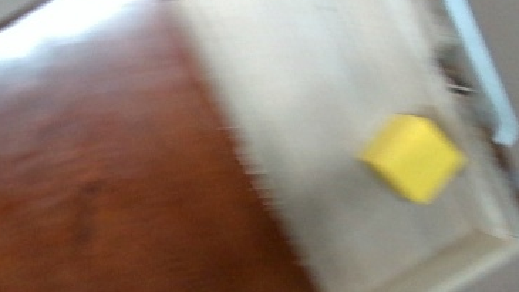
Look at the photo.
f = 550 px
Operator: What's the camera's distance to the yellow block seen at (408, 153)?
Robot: Roughly 42.6 centimeters.
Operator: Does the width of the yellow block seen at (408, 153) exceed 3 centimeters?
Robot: yes
